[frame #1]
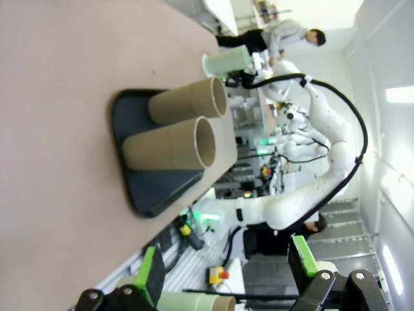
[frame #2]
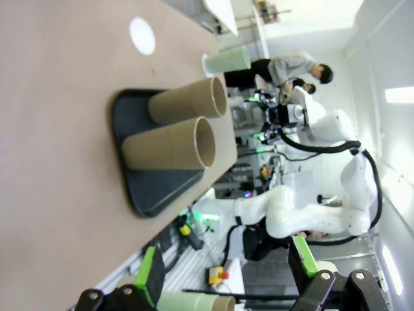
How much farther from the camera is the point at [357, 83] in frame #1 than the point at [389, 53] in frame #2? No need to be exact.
59 inches
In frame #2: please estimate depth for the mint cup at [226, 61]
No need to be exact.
31 inches
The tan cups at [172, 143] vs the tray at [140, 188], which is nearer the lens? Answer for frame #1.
the tan cups
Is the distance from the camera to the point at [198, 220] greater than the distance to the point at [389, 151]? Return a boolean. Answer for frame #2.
false
